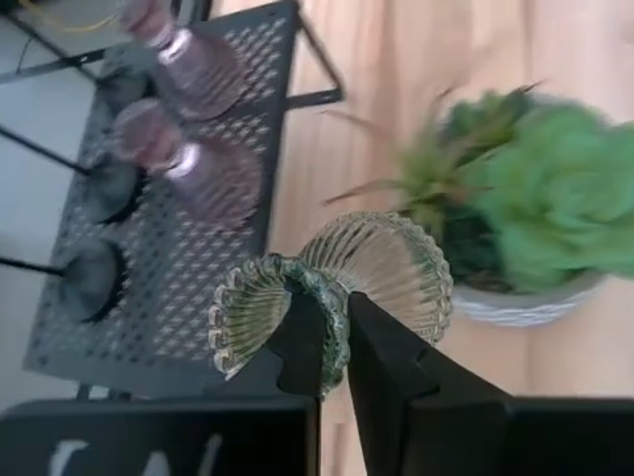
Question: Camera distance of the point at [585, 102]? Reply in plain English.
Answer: That's 37.2 centimetres.

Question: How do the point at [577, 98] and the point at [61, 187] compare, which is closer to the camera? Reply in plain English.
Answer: The closer one is the point at [577, 98].

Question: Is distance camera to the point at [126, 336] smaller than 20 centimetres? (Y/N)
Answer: N

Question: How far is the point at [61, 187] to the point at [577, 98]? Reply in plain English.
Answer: Roughly 215.0 centimetres in a straight line.

